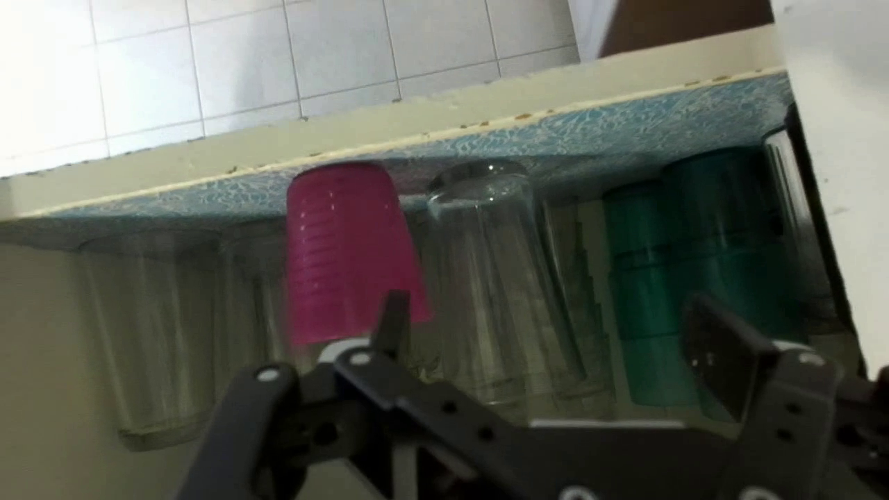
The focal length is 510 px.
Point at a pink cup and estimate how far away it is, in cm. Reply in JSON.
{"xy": [346, 257], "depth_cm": 24.4}
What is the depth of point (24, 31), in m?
0.566
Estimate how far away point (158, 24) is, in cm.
55.9
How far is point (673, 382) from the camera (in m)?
0.449
